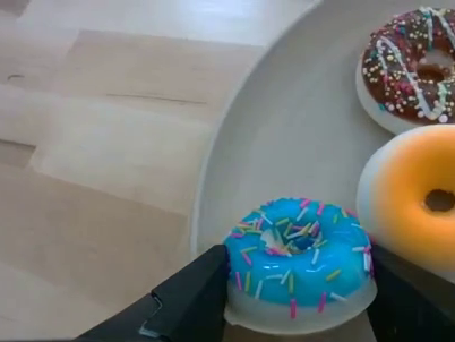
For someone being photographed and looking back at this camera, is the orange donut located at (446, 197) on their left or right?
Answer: Left.
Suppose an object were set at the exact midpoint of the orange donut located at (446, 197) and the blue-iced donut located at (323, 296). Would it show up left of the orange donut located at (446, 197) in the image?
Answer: Yes.
